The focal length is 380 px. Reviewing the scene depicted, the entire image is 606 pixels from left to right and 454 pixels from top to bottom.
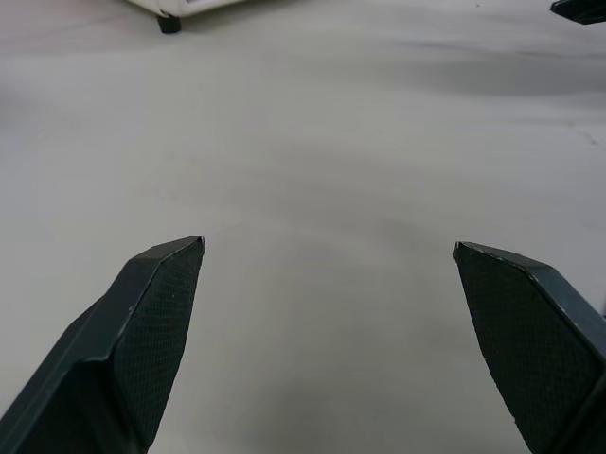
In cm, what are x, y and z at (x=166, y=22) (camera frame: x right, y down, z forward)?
(-12.8, -19.5, 34.7)

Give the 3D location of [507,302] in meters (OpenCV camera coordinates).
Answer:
(0.042, 0.015, 0.077)

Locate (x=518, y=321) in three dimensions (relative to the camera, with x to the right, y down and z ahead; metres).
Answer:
(0.042, 0.018, 0.072)

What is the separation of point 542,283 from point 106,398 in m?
0.078

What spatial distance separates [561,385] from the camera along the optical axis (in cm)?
6.1

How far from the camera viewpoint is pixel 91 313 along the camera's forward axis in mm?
62

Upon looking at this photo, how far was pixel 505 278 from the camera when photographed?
78 millimetres

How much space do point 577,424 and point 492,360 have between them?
0.072ft

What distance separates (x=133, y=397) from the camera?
0.061 m

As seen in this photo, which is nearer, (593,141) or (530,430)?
(530,430)

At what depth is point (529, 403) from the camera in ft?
0.225

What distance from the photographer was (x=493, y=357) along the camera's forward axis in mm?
80

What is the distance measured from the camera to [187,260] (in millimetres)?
89

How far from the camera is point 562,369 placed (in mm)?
61

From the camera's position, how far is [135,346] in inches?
2.43

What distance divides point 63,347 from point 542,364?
0.080 meters

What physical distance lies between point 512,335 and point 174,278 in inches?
2.77
